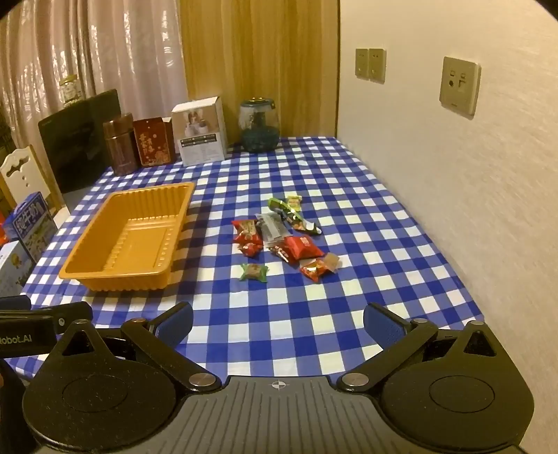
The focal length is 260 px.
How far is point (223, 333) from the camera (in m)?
0.322
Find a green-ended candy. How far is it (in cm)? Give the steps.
Location: (254, 272)
Endpoints: (243, 271), (266, 274)
Size in pixels = √((266 - 243)² + (274 - 271)²) = 23 px
True size ≈ 3.6 cm
Depth = focal length × true size / size in pixels = 260 × 3.6 / 23 = 40.7 cm
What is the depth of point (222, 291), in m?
0.379
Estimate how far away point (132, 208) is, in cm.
53.0
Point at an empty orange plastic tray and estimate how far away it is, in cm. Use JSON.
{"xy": [115, 276], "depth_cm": 32.5}
